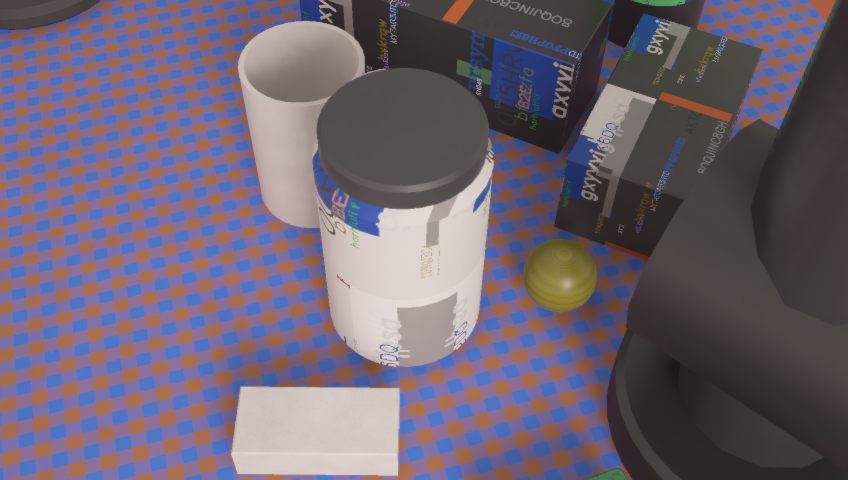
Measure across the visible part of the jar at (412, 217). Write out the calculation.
Real size ≈ 7.7 cm
Opposite edges: (319, 217), (487, 217)
Size in the image = 487 - 319 = 168 px
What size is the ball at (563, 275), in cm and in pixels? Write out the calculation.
Real size ≈ 3.8 cm
Opposite edges: (523, 275), (596, 275)
Size in the image = 596 - 523 = 73 px
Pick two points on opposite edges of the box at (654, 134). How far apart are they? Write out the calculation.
Real size ≈ 14.8 cm
Opposite edges: (598, 242), (708, 33)
Size in the image = sqrt((708 - 598)^2 + (242 - 33)^2) = 236 px
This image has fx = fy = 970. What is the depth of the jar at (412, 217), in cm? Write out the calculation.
Depth = focal length * real size / size in the image = 970 * 7.7 / 168 = 44.5 cm
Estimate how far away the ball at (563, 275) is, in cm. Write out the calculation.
Depth = focal length * real size / size in the image = 970 * 3.8 / 73 = 50.5 cm
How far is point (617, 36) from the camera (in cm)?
66.9
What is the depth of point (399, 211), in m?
0.414
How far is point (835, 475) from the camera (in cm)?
44.3
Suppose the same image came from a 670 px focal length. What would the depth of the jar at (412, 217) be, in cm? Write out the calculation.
Depth = focal length * real size / size in the image = 670 * 7.7 / 168 = 30.7 cm
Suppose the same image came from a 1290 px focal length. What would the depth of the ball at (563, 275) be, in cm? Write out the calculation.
Depth = focal length * real size / size in the image = 1290 * 3.8 / 73 = 67.2 cm
